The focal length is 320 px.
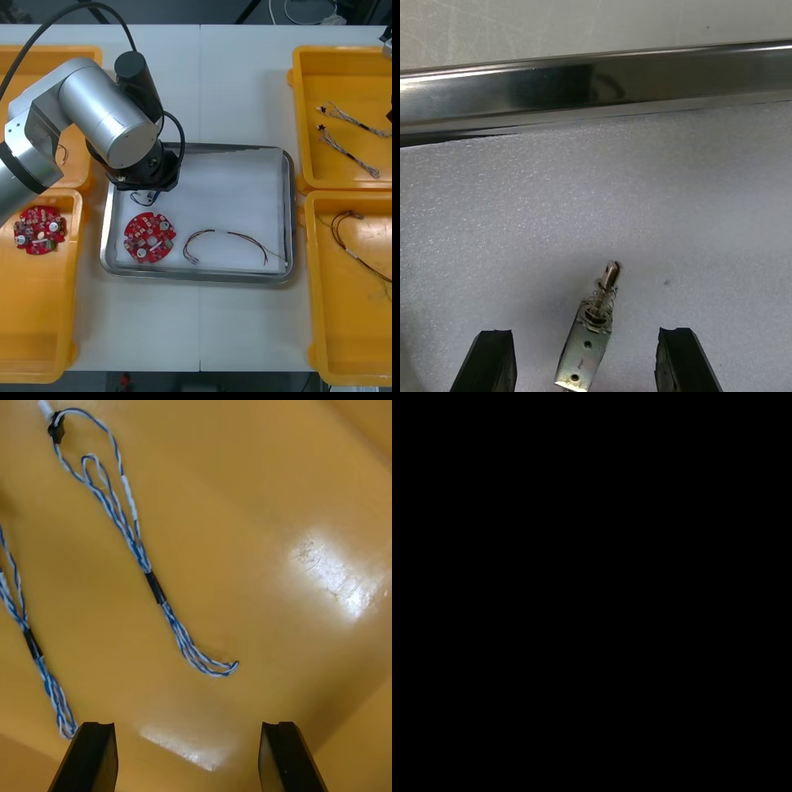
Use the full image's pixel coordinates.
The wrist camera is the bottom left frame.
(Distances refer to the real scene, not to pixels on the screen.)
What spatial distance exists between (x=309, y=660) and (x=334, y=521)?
0.085 metres

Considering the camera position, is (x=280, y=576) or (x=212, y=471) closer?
(x=212, y=471)

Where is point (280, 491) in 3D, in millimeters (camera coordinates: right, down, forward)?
(45, -56, 169)

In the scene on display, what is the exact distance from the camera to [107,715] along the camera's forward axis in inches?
8.06

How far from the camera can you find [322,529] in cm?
17.8

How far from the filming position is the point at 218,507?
0.169m

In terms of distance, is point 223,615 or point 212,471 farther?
point 223,615

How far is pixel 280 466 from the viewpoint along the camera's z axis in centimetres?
16.5

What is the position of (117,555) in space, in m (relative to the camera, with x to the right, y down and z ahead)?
(-0.043, -0.022, 0.172)

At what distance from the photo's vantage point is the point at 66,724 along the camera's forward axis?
0.663 feet

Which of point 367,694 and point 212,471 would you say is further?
point 367,694

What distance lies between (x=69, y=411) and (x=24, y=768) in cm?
20.6

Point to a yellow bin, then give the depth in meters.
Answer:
(286, 478), 0.167 meters

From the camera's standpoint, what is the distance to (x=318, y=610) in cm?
19.3

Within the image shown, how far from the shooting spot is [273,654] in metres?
0.201

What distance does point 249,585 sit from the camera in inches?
7.27

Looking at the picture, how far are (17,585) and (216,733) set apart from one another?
15.3cm

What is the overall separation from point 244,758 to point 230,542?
150 mm
